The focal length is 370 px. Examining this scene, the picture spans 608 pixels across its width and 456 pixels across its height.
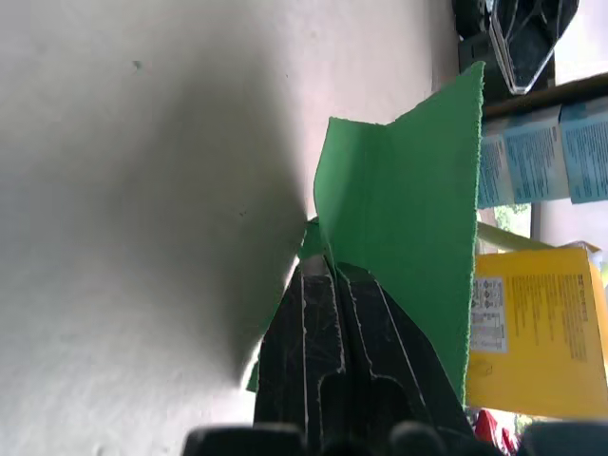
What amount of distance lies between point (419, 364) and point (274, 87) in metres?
0.106

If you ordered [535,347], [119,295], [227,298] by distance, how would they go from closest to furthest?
[119,295], [227,298], [535,347]

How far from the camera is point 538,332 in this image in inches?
9.11

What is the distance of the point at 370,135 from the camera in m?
0.125

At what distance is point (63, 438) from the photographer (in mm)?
72

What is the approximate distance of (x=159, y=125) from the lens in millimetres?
93

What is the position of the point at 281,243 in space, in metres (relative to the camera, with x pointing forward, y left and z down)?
(0.131, 0.008, 0.006)

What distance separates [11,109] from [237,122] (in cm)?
5.9

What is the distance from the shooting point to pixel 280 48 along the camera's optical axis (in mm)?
137

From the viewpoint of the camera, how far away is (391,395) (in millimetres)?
59

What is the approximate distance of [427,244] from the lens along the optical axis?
0.321 ft

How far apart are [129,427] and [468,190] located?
0.096m

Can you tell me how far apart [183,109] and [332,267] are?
57mm

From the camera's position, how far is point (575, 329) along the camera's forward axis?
0.731 ft

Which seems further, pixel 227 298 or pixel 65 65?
pixel 227 298

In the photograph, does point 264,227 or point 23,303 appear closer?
point 23,303

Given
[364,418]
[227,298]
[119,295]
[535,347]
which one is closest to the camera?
[364,418]

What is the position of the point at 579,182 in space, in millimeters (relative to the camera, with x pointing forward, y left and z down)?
(290, -216, -34)

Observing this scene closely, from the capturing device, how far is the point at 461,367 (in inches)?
3.34

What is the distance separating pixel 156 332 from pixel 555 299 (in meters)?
0.240

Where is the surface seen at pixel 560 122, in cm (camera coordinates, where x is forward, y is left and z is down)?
(28.3, -19.7, -8.0)

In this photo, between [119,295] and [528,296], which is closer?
[119,295]

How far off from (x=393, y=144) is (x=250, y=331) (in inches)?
2.93
